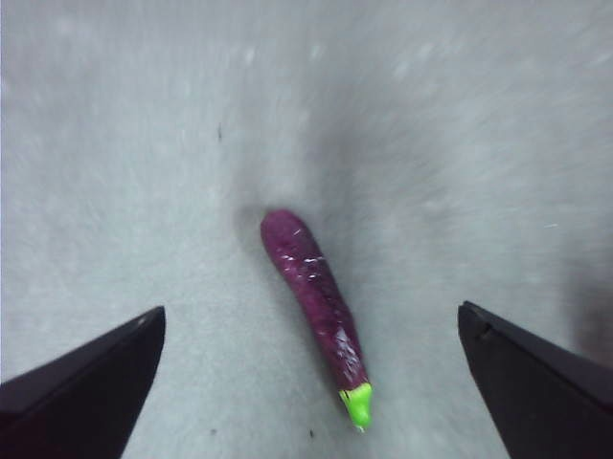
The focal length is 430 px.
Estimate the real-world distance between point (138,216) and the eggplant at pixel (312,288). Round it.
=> 17 cm
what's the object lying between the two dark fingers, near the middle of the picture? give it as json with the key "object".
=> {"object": "eggplant"}
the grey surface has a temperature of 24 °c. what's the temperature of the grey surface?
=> the grey surface is at 24 °c.
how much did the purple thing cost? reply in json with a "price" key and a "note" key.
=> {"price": null, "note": "can't tell the price from a photo"}
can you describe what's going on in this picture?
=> a long, dark purple eggplant with a bright green tip is lying on a plain grey surface. two dark gripper fingers poke in from the lower left and lower right corners. there are some soft patches of light reflecting off the surface.
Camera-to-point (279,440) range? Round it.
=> 33 cm
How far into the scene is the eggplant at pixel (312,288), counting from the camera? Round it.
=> 32 cm
